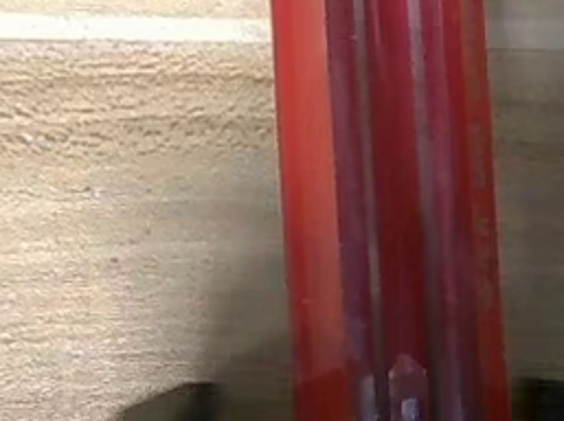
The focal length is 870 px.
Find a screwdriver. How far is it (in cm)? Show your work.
Location: (391, 215)
Opposite edges: (294, 365), (505, 354)
Apparent size = √((505 - 294)² + (365 - 354)²) = 211 px
True size ≈ 2.2 cm
Distance from the camera = focal length × true size / apparent size = 870 × 2.2 / 211 = 9.1 cm
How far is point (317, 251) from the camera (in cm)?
8.9
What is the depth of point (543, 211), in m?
0.101
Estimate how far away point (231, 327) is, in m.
0.104
